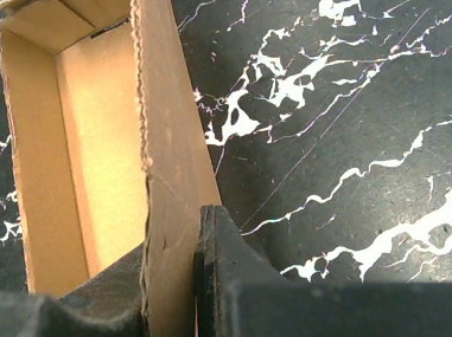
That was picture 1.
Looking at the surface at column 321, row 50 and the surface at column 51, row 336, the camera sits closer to the surface at column 51, row 336.
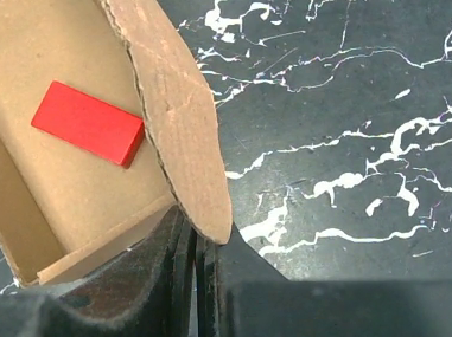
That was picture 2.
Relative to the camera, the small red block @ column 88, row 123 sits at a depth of 0.251 m.
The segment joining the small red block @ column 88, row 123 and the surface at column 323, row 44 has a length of 0.144 m.
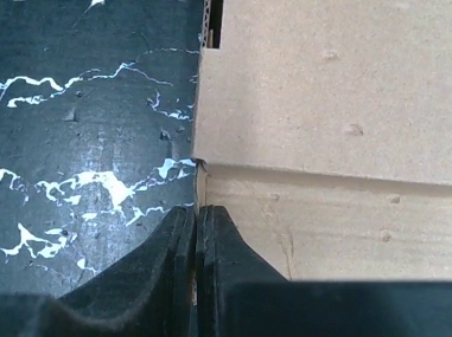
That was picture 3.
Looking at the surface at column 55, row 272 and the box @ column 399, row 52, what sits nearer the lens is the box @ column 399, row 52.
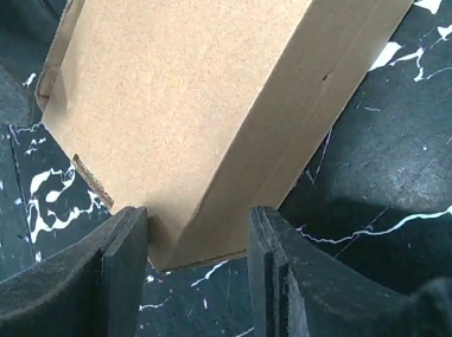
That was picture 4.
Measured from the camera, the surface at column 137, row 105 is 0.154 m away.
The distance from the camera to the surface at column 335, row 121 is 0.163 m.
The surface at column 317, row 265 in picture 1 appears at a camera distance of 0.235 m.
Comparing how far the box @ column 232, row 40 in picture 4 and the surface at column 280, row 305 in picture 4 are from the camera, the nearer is the surface at column 280, row 305 in picture 4.
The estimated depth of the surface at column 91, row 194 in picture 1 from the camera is 0.280 m.
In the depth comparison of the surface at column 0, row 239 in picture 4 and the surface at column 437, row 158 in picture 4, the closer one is the surface at column 437, row 158 in picture 4.
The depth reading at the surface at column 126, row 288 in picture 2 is 0.080 m.
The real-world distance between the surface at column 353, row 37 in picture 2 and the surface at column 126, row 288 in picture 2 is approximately 0.241 m.
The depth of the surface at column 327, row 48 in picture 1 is 0.257 m.
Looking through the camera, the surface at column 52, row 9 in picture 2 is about 0.277 m away.
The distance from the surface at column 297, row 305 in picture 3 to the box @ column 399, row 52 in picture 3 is 0.109 m.
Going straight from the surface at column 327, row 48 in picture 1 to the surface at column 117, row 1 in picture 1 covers 0.131 m.
